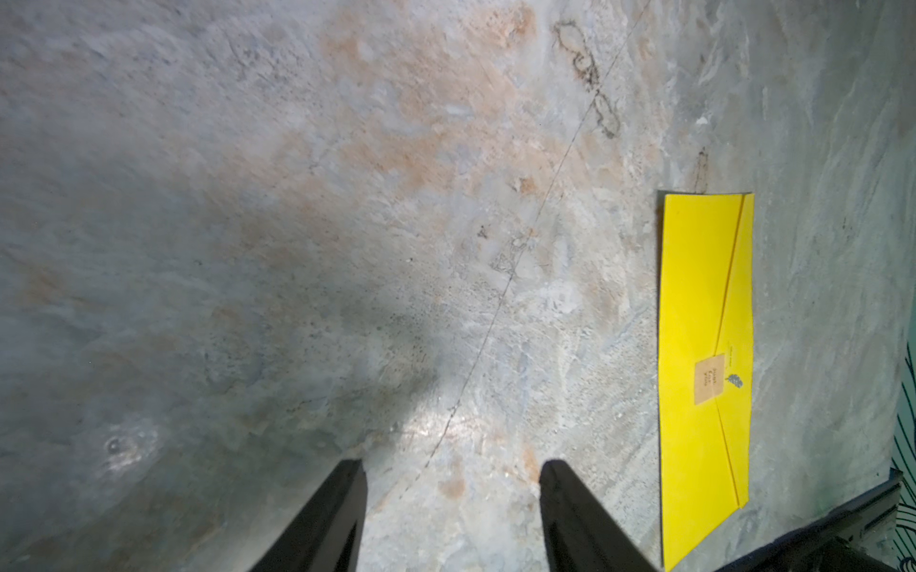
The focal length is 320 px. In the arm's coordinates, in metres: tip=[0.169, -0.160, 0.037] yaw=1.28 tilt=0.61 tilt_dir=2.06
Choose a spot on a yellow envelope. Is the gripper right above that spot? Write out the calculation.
Yellow envelope: pixel (704, 304)
Spot straight below the gripper: (414, 426)
Error right in the image: about 0.197 m
Error up in the image: about 0.036 m
Image right, in the arm's axes = (cos(yaw), sin(yaw)) = (cos(1.28), sin(1.28)) = (0.287, 0.958)
Image up, in the arm's axes = (-sin(yaw), cos(yaw)) = (-0.958, 0.287)
Move = error right * image right + error up * image up = 0.197 * (0.287, 0.958) + 0.036 * (-0.958, 0.287) = (0.022, 0.199) m
New position = tip + move = (0.169, -0.160) + (0.022, 0.199) = (0.191, 0.039) m
Length of the move = sqrt(0.022^2 + 0.199^2) = 0.200 m
Lined up (within 0.02 m)? 0.200 >= 0.02, so no
